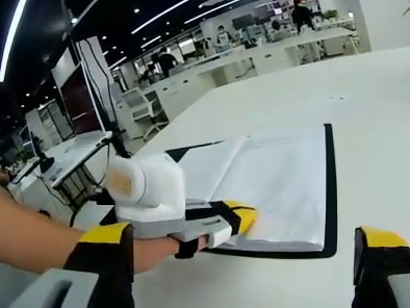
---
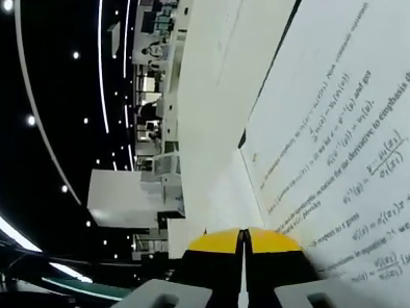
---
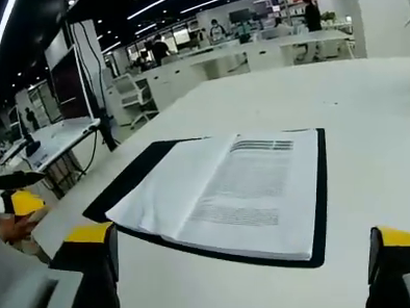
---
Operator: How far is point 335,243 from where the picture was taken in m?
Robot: Approximately 0.211 meters
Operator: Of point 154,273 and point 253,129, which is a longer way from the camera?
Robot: Point 253,129
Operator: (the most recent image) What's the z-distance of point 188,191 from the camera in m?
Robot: Approximately 0.387 meters
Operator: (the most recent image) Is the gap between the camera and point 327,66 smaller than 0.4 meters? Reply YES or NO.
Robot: NO
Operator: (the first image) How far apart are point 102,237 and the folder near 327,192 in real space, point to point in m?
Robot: Approximately 0.282 meters
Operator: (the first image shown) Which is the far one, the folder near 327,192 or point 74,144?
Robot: Point 74,144
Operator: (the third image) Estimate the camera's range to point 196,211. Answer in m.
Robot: Approximately 0.335 meters
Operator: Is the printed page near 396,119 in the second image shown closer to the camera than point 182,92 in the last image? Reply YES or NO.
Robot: YES
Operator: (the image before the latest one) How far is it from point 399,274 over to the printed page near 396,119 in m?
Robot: Approximately 0.042 meters
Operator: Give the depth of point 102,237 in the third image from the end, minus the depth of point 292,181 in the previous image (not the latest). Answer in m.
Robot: 0.035 meters
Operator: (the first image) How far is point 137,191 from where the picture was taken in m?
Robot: Approximately 0.170 meters
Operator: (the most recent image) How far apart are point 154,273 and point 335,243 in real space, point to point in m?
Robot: Approximately 0.237 meters
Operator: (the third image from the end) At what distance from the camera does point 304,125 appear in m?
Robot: Approximately 0.468 meters
